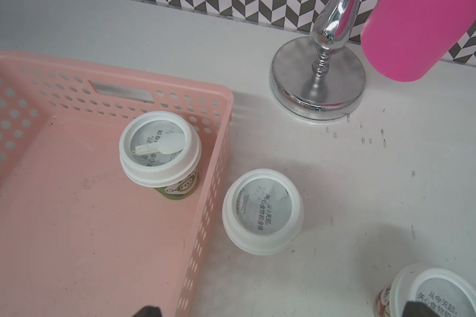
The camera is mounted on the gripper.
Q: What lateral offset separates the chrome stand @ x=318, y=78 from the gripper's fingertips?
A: right: 76 mm
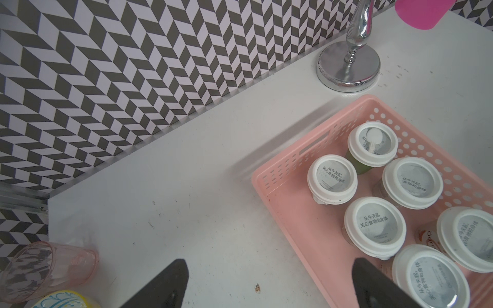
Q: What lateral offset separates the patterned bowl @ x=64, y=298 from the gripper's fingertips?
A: left: 267 mm
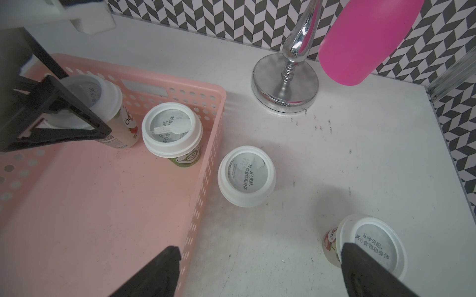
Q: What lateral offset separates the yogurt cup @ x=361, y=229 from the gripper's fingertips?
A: right: 124 mm
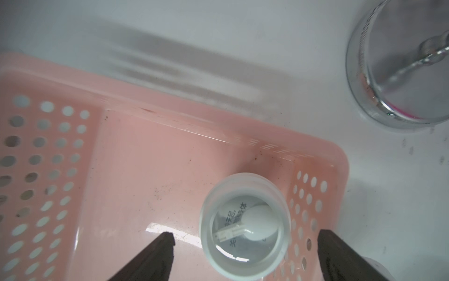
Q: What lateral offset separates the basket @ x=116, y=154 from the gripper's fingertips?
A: left: 147 mm
